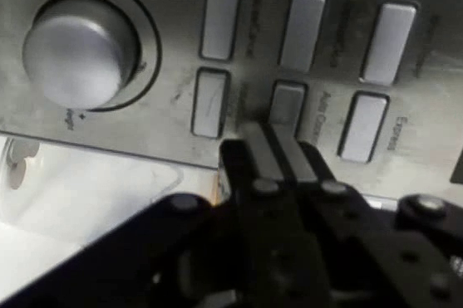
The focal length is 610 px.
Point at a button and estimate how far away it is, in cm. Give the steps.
Pixel: (398, 12)
Edges: (376, 84), (400, 3)
Size in pixels = √((400 - 376)² + (84 - 3)²) = 84 px
Real size ≈ 2.2 cm
Distance = focal length × real size / size in pixels = 610 × 2.2 / 84 = 16.0 cm
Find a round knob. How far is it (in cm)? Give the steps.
Pixel: (81, 43)
Edges: (41, 90), (120, 11)
Size in pixels = √((120 - 41)² + (90 - 11)²) = 112 px
Real size ≈ 3.1 cm
Distance = focal length × real size / size in pixels = 610 × 3.1 / 112 = 16.9 cm
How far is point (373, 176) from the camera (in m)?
0.174
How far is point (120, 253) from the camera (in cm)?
10.6
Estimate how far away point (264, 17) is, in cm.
15.5
